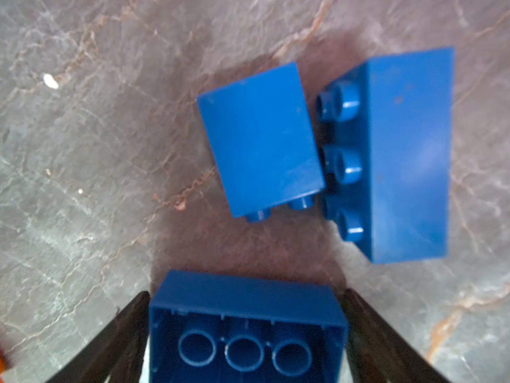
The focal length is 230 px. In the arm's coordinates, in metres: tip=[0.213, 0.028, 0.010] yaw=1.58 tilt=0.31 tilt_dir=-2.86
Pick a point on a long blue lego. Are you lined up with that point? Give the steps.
Long blue lego: pixel (247, 330)
Where the gripper would land: (240, 306)
Gap right in the picture ~ 0.003 m
Gap up in the picture ~ 0.004 m
Picture right, in the arm's axes = (cos(yaw), sin(yaw)) = (cos(1.58), sin(1.58)) = (-0.009, 1.000)
Picture up, in the arm's axes = (-sin(yaw), cos(yaw)) = (-1.000, -0.009)
Move = gap right * picture right + gap up * picture up = 0.003 * (-0.009, 1.000) + 0.004 * (-1.000, -0.009) = (-0.004, 0.003) m
Target = tip + move = (0.213, 0.028) + (-0.004, 0.003) = (0.209, 0.031) m
Length of the move = sqrt((-0.004)**2 + 0.003**2) = 0.005 m
Lined up (within 0.02 m)? 0.005 < 0.02, so yes
